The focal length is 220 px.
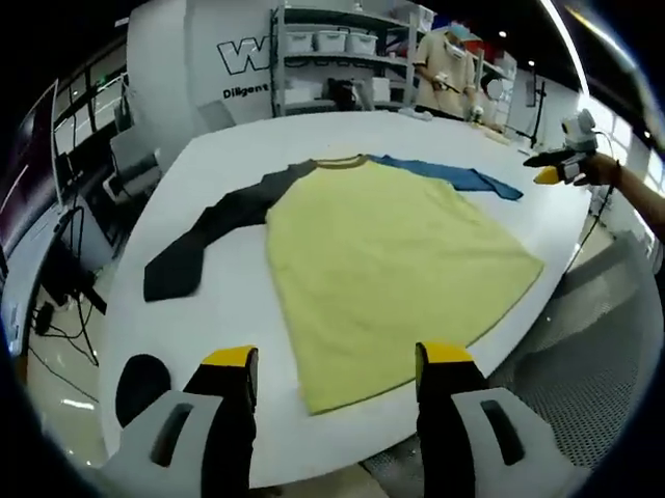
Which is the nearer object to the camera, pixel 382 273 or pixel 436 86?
pixel 382 273

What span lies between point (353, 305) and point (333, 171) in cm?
29.3

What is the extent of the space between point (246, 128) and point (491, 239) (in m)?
0.97

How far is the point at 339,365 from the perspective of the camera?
0.16 metres

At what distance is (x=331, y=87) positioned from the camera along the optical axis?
1940 millimetres

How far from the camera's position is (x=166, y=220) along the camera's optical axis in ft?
1.02

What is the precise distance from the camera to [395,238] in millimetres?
276

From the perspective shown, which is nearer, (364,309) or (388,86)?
(364,309)

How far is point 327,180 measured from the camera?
1.265 ft

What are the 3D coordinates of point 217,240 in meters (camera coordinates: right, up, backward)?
(-0.166, 0.012, -0.274)

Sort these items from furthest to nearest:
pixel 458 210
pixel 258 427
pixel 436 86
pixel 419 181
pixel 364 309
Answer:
pixel 436 86 → pixel 419 181 → pixel 458 210 → pixel 364 309 → pixel 258 427

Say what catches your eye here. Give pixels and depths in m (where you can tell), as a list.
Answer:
- garment (386, 269): 0.239 m
- person (447, 67)

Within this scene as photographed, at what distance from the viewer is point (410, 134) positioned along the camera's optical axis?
720 mm

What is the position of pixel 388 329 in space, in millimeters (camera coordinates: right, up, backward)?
(46, -73, -187)

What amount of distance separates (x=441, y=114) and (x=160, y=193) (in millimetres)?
1721

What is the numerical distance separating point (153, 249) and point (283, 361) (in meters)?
0.28

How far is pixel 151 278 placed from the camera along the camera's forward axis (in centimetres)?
20.9

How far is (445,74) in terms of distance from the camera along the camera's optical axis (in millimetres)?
1037
